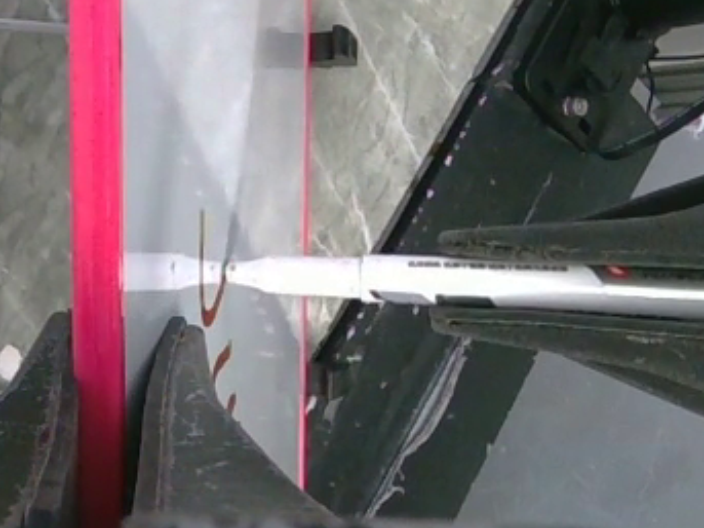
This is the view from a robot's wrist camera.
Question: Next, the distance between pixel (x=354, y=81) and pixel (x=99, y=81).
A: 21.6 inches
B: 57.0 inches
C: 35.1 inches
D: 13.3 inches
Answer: D

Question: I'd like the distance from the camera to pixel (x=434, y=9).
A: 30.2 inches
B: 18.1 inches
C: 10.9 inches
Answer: B

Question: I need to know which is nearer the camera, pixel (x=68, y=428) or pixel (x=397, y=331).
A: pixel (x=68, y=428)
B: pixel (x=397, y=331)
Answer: A

